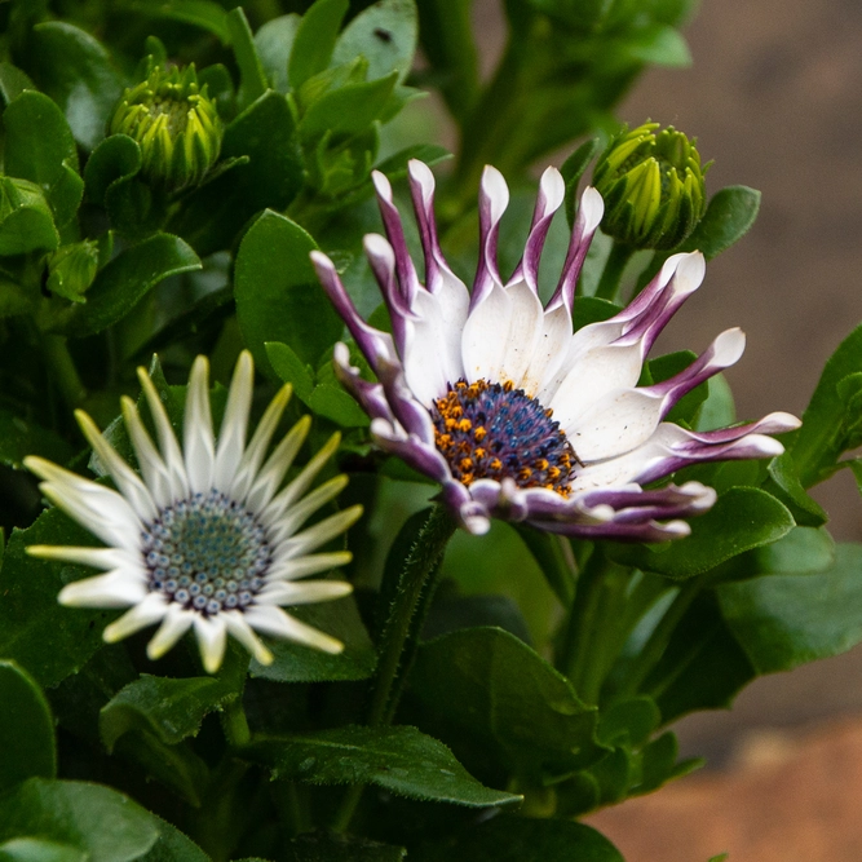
### What gripper opening do I need for the flower bud at pixel (171, 127)?
0.5 in, roughly.

### open gripper how much for the flower center disc at pixel (502, 437)?
Somewhere near 0.6 in.

### What width must the gripper clear to close on the white daisy flower at pixel (533, 378)?
The white daisy flower at pixel (533, 378): about 2.0 in.

### how far the flower center disc at pixel (502, 437) from the flower bud at pixel (171, 127)
My estimate is 2.0 in.

